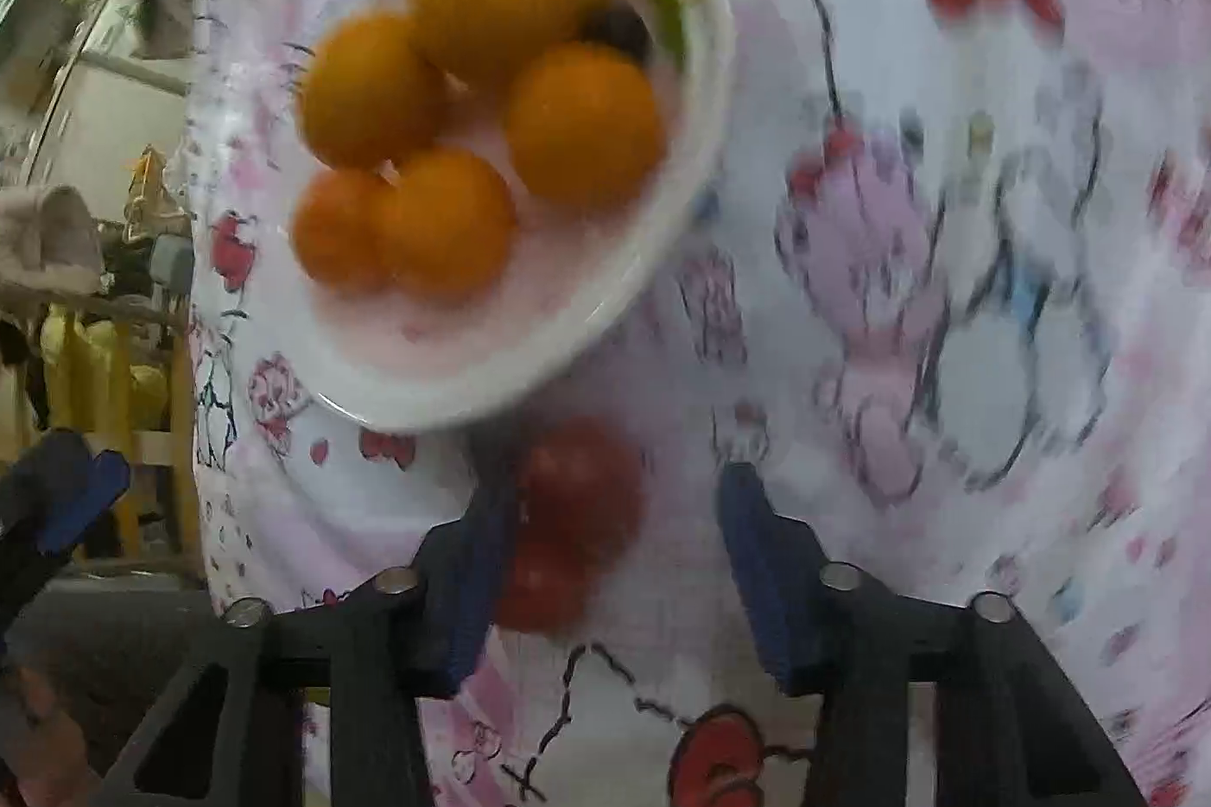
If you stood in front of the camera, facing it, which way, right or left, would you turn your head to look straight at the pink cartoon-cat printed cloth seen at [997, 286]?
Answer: left
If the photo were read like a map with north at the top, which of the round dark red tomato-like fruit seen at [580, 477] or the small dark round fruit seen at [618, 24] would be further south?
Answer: the round dark red tomato-like fruit
